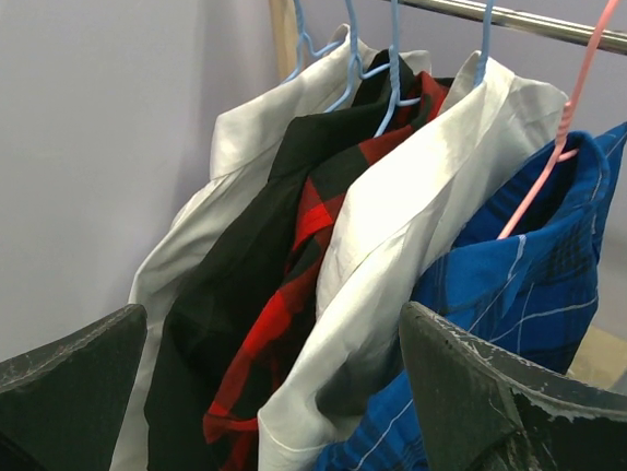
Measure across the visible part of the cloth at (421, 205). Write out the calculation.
Actual span ≈ 30.2 cm
Edge pixels: (260, 451), (510, 72)
Apparent span = √((510 - 260)² + (451 - 72)²) = 454 px
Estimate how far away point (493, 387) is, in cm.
8.1
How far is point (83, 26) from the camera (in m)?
0.242
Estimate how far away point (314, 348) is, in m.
0.239
